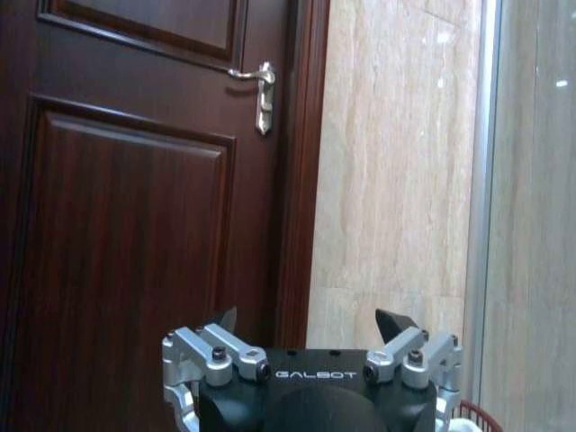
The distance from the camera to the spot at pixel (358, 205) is 0.743 m.
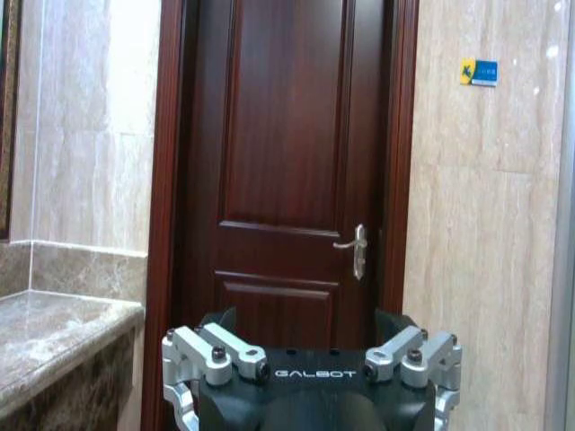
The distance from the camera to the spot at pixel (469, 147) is 0.950 m.
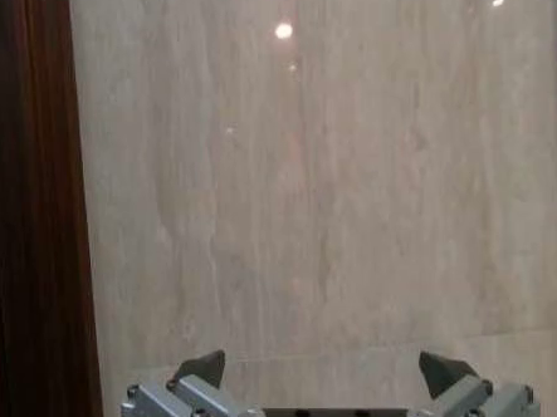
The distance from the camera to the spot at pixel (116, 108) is 0.439 m.
